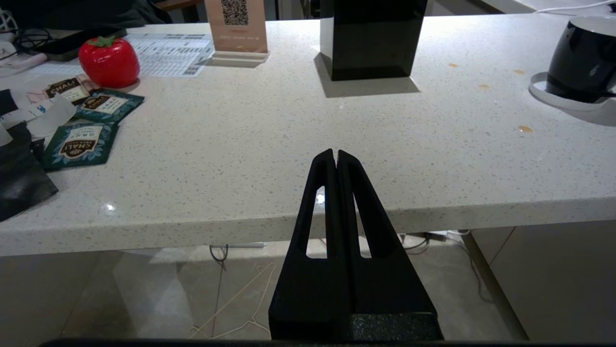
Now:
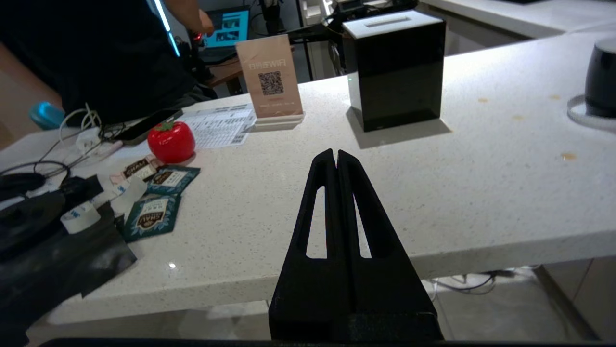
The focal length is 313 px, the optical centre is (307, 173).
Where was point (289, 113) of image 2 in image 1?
[252, 50]
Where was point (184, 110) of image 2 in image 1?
[129, 30]
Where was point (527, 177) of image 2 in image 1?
[487, 144]
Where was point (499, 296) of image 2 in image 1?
[431, 256]
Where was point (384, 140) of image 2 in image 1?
[351, 92]
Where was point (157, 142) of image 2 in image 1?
[91, 59]
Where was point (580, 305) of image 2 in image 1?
[495, 268]
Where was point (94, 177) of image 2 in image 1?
[6, 92]
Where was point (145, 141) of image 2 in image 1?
[76, 58]
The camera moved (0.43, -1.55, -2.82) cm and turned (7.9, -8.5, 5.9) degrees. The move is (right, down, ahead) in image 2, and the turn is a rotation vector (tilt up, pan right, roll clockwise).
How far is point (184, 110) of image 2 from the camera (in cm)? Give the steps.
Same point in image 1: (129, 30)
Lens distortion: small
With the camera's turn undone = (129, 30) rotated by (-7.9, 8.5, -5.9) degrees = (183, 101)
Parallax in y = 101 - 110 = -9 px, too small to triangulate
Depth ≈ 79.9 cm
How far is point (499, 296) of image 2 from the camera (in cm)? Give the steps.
Same point in image 1: (431, 256)
Lens distortion: small
With the camera's turn undone = (431, 256) rotated by (-7.9, 8.5, -5.9) degrees = (508, 295)
Parallax in x = 508 - 499 = 9 px, too small to triangulate
Depth ≈ 115.6 cm
